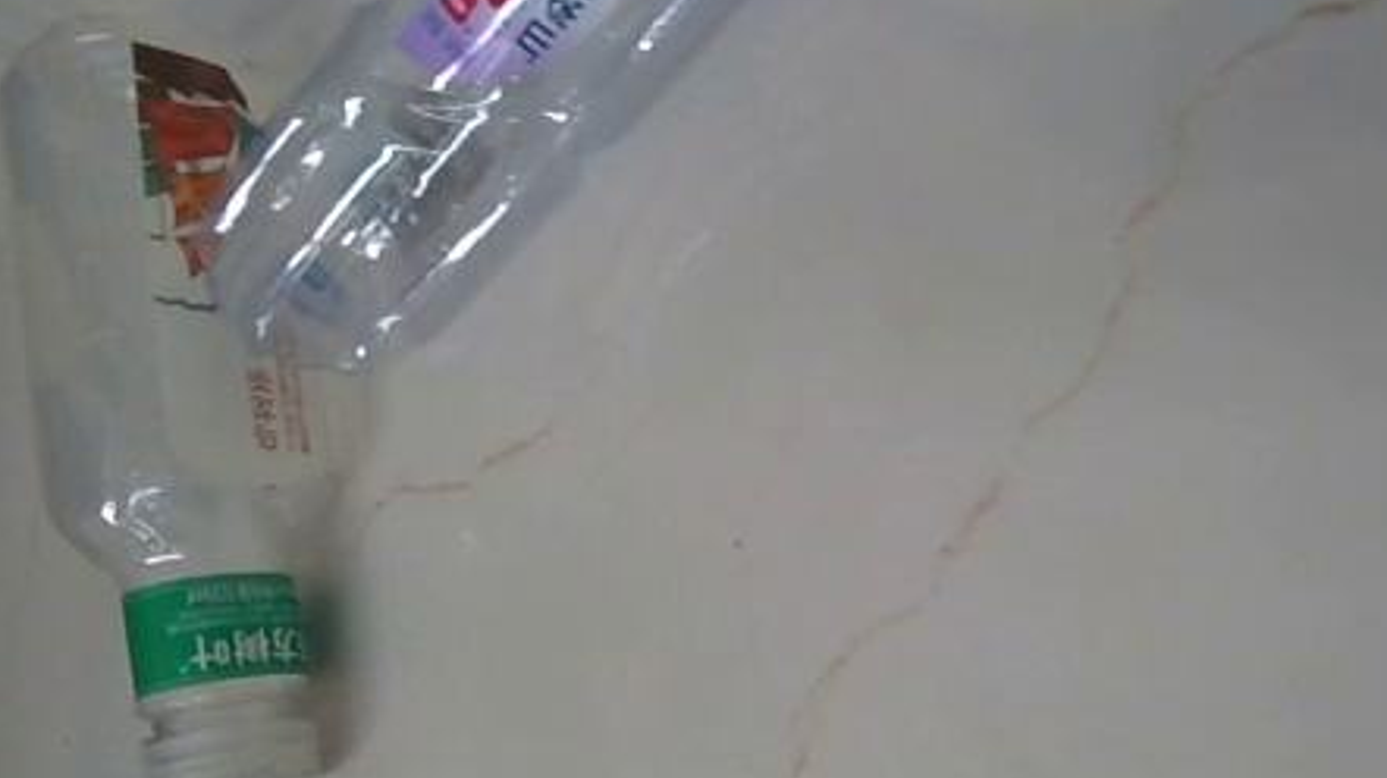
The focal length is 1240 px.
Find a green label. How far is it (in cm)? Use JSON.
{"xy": [199, 632], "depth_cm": 30.3}
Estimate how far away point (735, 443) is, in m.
0.258
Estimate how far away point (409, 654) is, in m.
0.317
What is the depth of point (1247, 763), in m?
0.191
